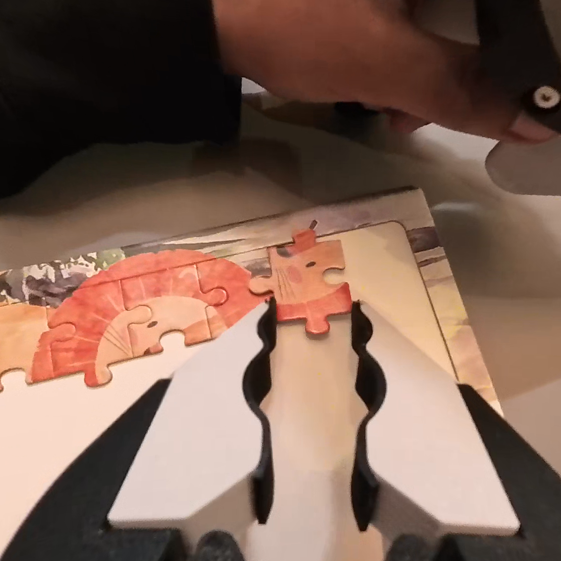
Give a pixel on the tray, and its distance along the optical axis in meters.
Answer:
[441,277], 0.163 meters

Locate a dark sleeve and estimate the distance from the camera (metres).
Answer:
[36, 33], 0.142 metres

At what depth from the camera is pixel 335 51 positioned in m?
0.13

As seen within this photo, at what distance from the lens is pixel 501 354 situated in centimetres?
14.9

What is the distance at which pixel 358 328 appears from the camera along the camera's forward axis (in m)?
0.12

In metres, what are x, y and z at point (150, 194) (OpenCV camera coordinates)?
(-0.057, -0.036, 0.185)

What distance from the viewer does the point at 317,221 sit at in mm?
176

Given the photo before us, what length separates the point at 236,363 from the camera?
0.10m

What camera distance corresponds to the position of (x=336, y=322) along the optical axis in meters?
0.16

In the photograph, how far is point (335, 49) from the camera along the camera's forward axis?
0.412ft

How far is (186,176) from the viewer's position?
0.616ft

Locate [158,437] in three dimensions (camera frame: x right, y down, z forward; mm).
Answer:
(-25, 33, 77)
